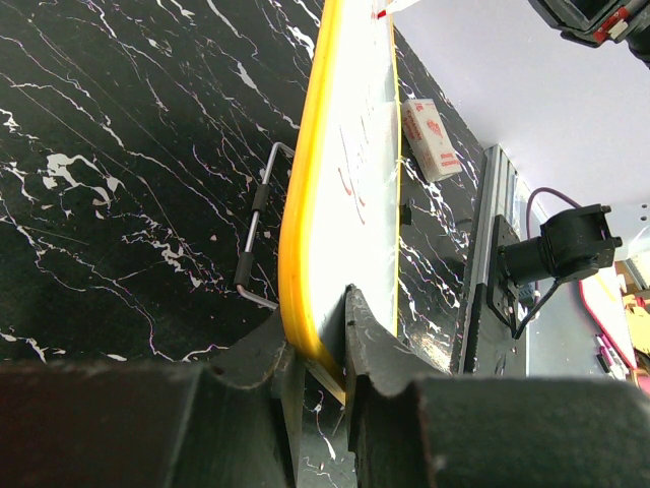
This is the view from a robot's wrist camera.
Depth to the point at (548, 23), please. ~275 mm
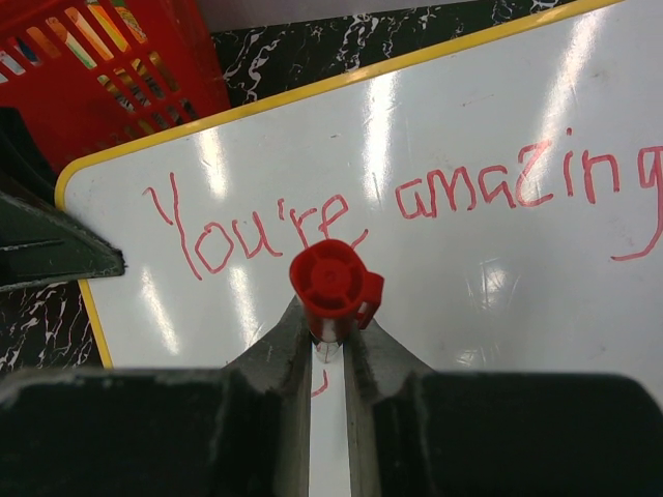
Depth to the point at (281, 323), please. ~111 mm
